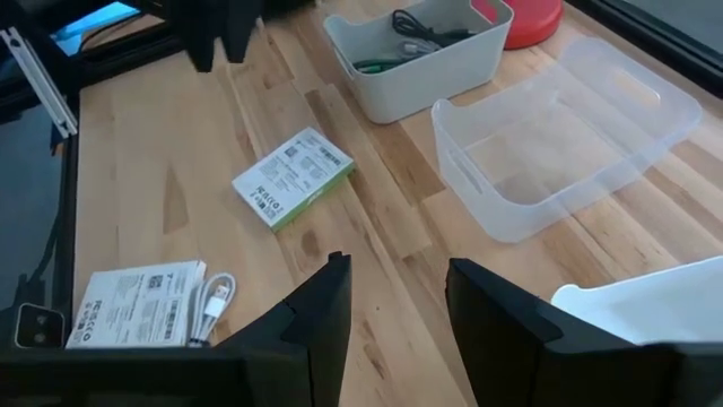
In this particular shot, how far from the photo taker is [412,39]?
51.1cm

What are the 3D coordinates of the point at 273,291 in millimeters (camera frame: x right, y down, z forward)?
(-91, 83, 352)

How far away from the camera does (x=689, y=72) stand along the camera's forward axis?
1.384 ft

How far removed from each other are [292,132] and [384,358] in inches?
11.61

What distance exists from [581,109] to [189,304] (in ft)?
1.541

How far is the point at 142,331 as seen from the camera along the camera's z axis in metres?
0.331

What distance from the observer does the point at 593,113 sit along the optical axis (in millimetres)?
415

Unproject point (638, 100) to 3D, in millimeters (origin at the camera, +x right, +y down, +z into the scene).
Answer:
(312, -121, 417)

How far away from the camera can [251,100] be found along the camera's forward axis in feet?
1.685

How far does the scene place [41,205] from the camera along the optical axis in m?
0.451

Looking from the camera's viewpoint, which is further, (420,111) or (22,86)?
(22,86)

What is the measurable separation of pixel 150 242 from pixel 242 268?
0.395ft

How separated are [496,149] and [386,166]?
0.123 meters

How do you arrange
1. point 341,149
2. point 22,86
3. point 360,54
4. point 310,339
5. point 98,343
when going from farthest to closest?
1. point 22,86
2. point 360,54
3. point 341,149
4. point 98,343
5. point 310,339

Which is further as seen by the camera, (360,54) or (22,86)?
(22,86)

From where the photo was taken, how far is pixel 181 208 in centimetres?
42.4

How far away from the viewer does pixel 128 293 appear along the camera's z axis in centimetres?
35.4

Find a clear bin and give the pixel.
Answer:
(565, 129)
